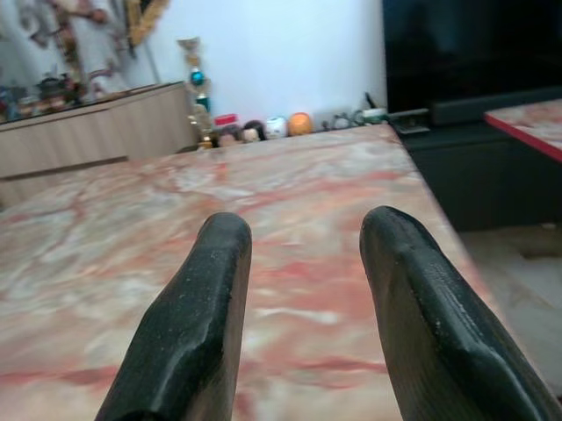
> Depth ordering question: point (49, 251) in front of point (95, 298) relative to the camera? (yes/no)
No
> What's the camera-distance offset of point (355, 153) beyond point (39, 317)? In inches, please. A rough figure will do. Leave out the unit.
14
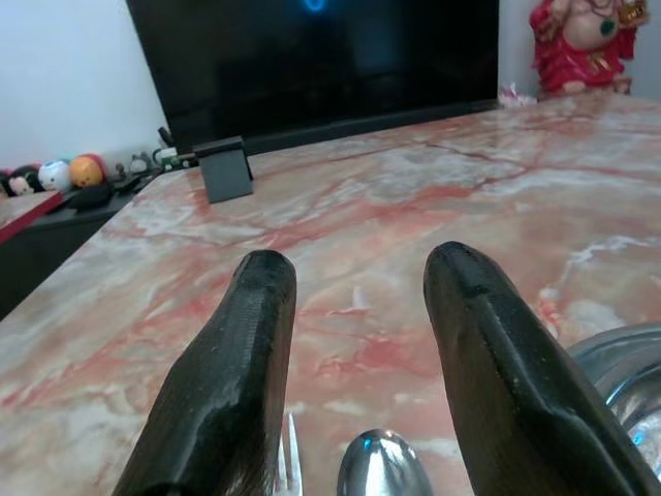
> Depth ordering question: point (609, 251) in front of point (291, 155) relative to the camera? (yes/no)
Yes
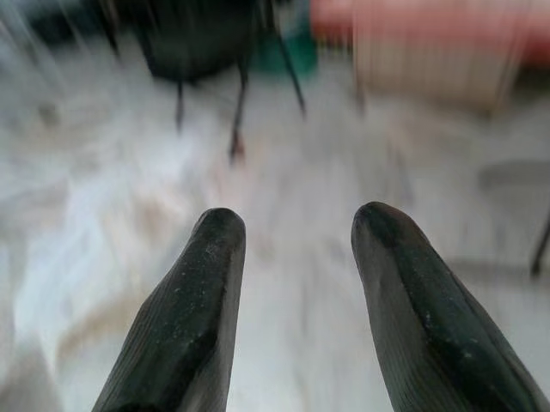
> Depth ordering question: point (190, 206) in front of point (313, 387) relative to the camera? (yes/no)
No
